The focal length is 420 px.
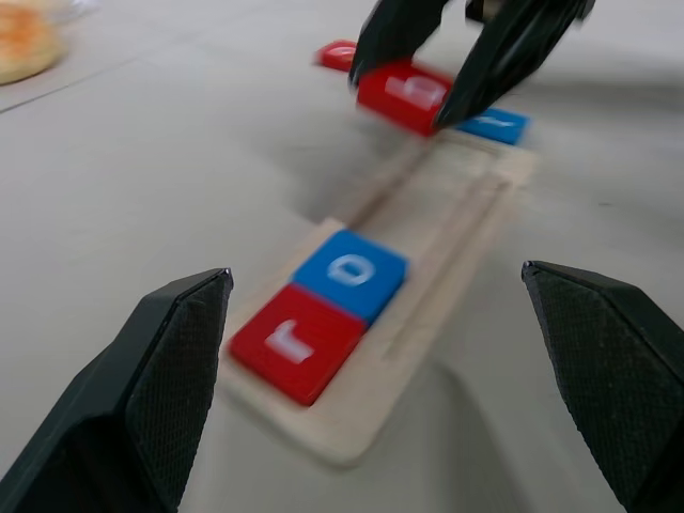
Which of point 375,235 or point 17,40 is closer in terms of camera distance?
point 375,235

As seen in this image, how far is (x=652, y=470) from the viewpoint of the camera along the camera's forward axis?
0.061 metres

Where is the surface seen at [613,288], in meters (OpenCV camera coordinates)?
(0.048, 0.005, 0.074)

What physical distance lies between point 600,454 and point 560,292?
0.030 meters

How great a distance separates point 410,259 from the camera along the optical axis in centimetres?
16.0

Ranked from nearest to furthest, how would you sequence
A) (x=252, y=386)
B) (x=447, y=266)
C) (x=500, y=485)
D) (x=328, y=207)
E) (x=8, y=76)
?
(x=500, y=485)
(x=252, y=386)
(x=447, y=266)
(x=328, y=207)
(x=8, y=76)

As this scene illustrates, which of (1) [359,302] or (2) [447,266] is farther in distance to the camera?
(2) [447,266]

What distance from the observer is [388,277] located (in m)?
0.142

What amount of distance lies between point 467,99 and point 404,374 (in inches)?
3.33

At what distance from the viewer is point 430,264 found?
0.157 meters

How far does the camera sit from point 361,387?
0.124 metres

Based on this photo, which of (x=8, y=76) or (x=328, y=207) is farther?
(x=8, y=76)

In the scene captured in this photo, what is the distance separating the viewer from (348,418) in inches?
4.61

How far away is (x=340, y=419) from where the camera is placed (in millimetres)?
117

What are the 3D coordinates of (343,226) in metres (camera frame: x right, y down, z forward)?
(0.000, -0.013, 0.176)

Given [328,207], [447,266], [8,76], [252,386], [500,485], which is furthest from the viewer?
[8,76]

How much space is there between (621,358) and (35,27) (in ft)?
1.309

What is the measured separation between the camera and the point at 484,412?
0.118 m

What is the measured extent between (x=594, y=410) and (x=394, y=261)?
8.2cm

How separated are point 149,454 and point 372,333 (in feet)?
0.277

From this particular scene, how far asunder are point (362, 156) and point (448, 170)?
0.043 m

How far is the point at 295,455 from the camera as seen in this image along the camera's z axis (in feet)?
0.362

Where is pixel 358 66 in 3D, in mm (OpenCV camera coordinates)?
(6, -69, 151)
